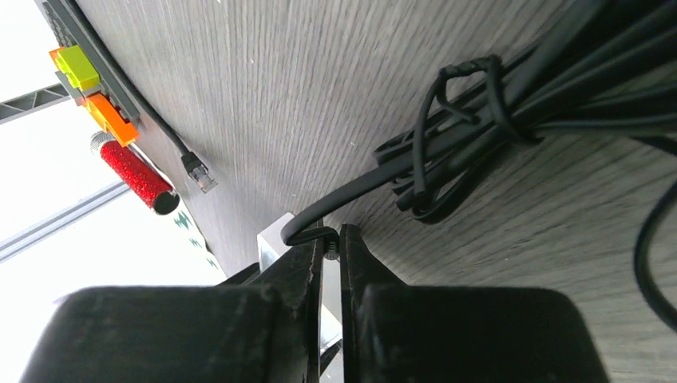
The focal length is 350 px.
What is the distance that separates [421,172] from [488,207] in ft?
0.086

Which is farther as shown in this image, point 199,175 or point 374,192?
point 199,175

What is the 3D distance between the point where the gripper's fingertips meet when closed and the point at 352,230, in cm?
1.9

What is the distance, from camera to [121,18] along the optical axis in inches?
8.56

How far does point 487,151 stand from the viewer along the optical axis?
64 millimetres

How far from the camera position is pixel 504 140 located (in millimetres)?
60

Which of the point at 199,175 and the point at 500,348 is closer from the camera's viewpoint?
the point at 500,348

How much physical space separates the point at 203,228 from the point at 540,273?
491mm

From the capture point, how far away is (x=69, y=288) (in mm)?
733

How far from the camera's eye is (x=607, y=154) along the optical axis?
6.0 centimetres

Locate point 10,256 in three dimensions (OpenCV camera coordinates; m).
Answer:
(-0.695, 0.135, 0.722)

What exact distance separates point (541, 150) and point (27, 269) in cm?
98.2

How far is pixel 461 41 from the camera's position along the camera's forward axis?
0.223ft

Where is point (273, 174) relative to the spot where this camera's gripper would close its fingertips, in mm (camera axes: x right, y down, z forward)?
(-32, -26, 32)

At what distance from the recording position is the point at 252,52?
0.415ft

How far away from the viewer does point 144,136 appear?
1.350 feet

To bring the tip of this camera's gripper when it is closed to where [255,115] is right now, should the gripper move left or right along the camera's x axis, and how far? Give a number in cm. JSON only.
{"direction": "left", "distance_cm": 3.6}

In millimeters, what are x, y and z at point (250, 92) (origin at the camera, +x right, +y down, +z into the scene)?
(-38, -43, 146)

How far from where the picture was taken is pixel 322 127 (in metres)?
0.122

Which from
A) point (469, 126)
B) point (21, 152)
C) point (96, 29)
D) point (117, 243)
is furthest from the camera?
point (117, 243)

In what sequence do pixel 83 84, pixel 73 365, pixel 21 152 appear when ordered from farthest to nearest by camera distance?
pixel 21 152 → pixel 83 84 → pixel 73 365

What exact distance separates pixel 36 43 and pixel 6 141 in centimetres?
19.1

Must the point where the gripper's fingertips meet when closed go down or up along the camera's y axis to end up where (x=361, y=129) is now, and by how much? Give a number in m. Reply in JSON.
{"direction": "up", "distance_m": 0.036}

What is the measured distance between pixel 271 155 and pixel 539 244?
122mm

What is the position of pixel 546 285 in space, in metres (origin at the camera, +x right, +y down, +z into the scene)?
(0.053, 0.024, 0.088)

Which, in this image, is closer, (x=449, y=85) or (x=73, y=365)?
(x=73, y=365)

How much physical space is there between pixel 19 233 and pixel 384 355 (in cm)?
98.8
